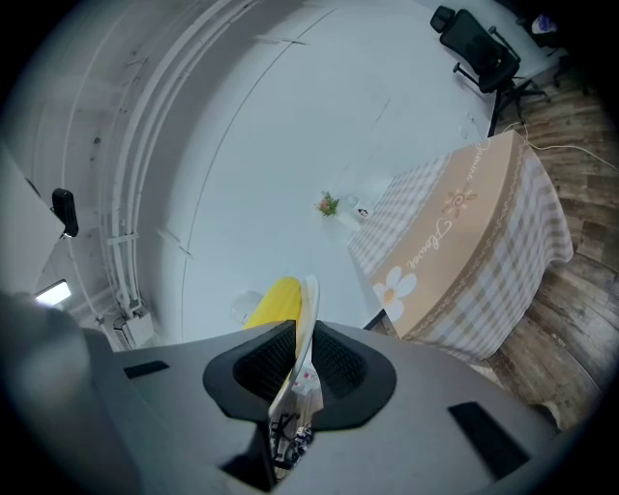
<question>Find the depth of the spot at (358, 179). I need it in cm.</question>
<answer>Around 90.7 cm.</answer>
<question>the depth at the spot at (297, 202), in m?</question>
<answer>Around 1.028 m.</answer>
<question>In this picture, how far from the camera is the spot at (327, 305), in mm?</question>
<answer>Roughly 1260 mm.</answer>
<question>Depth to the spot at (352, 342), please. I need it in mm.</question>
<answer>Its depth is about 70 mm.</answer>
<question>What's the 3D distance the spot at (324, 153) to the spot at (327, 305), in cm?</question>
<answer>My estimate is 123.2 cm.</answer>
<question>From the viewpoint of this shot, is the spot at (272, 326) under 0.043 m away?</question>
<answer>no</answer>
